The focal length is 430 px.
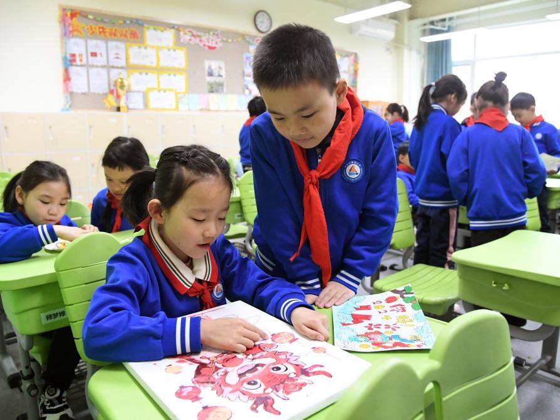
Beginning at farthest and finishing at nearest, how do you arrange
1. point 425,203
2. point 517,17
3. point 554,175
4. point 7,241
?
point 517,17 > point 554,175 > point 425,203 > point 7,241

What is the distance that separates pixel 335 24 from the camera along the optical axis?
7509 mm

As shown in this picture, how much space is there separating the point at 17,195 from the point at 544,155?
3744mm

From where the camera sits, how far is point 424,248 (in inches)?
112

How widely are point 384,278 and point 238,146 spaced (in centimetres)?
431

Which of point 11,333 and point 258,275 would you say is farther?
point 11,333

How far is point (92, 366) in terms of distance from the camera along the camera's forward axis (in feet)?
3.86

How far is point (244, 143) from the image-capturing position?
4.27m

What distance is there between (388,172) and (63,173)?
4.79 feet

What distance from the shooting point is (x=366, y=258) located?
110 centimetres

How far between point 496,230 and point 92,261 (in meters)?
2.10

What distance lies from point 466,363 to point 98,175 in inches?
193

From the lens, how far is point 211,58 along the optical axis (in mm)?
5912

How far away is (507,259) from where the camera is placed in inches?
61.1

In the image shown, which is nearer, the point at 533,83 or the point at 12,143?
the point at 12,143

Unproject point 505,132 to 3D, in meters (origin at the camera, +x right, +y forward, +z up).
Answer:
(1.20, 2.28, 0.41)

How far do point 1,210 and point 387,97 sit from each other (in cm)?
745

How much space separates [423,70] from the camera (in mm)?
9153

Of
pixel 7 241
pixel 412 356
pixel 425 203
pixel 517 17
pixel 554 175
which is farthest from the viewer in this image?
pixel 517 17

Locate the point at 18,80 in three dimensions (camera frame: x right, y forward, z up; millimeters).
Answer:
(-2678, 4544, 1332)

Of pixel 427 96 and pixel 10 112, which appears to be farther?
pixel 10 112

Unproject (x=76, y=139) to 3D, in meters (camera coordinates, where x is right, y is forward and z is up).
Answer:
(-2.18, 4.73, 0.75)

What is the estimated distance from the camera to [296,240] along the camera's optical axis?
44.2 inches
